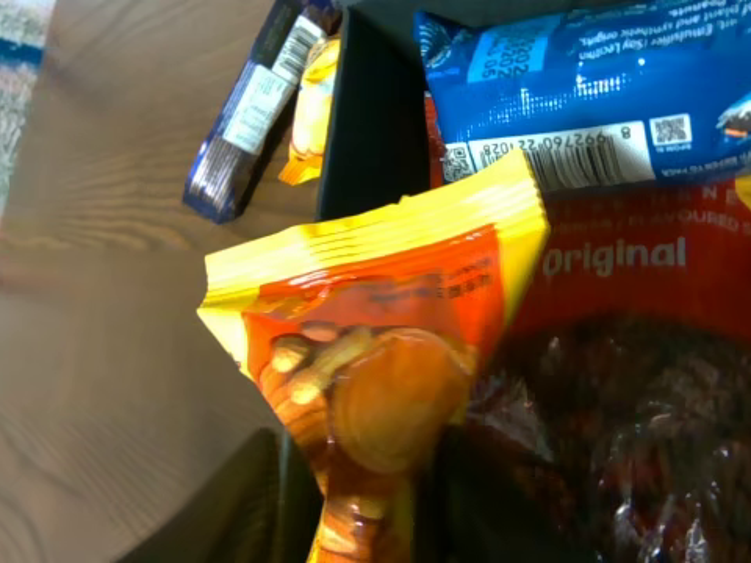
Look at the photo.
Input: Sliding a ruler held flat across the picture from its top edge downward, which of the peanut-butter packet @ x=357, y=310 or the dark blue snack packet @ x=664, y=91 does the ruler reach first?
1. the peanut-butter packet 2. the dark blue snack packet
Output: 2.
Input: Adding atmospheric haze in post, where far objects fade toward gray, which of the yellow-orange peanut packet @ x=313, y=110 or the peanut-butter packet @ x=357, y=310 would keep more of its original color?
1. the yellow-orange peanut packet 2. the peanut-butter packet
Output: 2.
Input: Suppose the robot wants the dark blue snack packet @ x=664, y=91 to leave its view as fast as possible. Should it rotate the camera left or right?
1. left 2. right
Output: 1.
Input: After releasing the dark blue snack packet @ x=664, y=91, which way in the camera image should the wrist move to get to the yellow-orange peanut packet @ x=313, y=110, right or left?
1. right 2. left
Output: 2.
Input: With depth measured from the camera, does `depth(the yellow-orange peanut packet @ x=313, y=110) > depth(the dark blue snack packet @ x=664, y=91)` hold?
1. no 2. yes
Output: 2.
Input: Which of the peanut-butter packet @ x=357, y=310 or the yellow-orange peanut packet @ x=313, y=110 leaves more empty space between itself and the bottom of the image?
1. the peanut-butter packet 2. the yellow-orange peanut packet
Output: 2.
